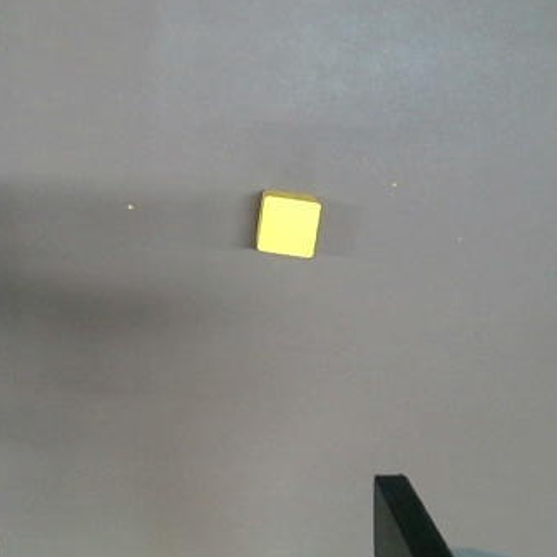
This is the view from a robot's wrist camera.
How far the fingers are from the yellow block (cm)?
approx. 41.8 cm
